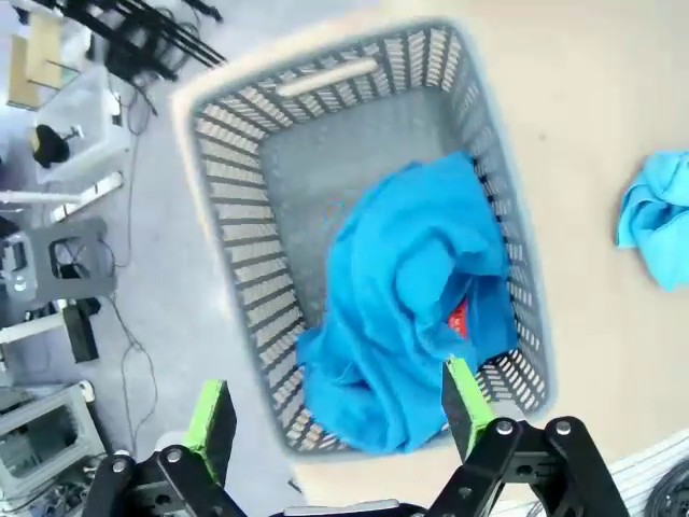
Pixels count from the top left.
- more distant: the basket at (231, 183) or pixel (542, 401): the basket at (231, 183)
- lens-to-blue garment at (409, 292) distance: 254 millimeters
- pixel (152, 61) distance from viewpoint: 1189 millimeters
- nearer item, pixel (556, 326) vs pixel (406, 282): pixel (406, 282)
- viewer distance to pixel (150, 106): 1377 millimeters
